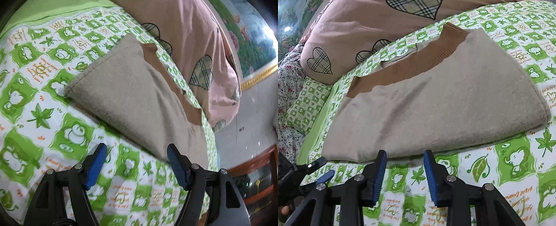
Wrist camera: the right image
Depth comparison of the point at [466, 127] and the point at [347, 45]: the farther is the point at [347, 45].
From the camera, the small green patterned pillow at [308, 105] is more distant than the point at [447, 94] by 15.6in.
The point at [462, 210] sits 2.0in from the camera.
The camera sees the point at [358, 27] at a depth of 16.5in.
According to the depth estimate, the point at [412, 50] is 14.2in from the camera.
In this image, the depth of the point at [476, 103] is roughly 6.2in.
